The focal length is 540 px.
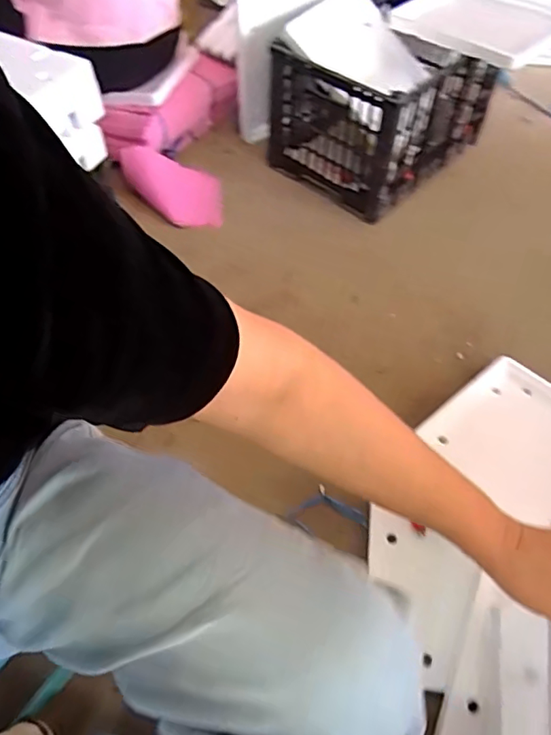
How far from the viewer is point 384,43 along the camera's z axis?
1.288 m

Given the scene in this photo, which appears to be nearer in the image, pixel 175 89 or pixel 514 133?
pixel 175 89

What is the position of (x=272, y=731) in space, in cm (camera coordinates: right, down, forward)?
(-0.2, 20.3, 29.9)

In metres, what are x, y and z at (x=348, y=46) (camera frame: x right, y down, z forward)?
(0.179, -0.789, 1.330)

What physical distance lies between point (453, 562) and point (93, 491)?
0.584m

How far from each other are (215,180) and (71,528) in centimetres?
114.7

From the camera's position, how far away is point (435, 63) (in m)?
1.279

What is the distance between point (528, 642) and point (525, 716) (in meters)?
0.074

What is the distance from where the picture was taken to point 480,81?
125.7 centimetres

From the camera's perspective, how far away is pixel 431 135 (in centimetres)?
120.2

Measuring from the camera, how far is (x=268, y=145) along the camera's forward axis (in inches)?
53.89

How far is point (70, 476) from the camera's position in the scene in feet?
1.323

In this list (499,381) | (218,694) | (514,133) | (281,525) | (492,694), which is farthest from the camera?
(514,133)

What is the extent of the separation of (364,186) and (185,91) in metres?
0.529

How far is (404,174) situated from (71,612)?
1135 millimetres

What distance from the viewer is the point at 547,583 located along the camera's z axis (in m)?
0.379

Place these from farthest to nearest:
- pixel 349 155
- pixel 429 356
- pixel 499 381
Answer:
pixel 349 155 → pixel 429 356 → pixel 499 381

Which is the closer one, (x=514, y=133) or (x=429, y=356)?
(x=429, y=356)

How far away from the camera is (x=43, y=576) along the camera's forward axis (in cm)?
38.5

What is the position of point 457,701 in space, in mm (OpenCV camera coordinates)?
(226, 415, 661)

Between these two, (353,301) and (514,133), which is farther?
(514,133)

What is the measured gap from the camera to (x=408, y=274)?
1.158m

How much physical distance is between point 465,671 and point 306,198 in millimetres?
1030
